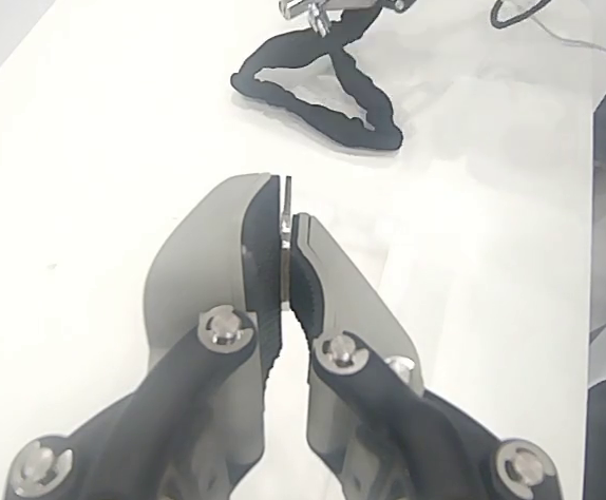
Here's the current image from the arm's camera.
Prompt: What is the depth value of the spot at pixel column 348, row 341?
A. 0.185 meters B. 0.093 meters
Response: B. 0.093 meters

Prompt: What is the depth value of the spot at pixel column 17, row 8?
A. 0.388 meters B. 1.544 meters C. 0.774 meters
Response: B. 1.544 meters

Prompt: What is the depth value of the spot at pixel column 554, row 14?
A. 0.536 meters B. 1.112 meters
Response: A. 0.536 meters

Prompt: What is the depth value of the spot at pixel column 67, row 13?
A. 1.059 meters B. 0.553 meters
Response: B. 0.553 meters

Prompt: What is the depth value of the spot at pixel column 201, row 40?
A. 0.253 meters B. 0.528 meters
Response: B. 0.528 meters

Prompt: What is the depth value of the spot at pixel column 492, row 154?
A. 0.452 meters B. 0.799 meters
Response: A. 0.452 meters

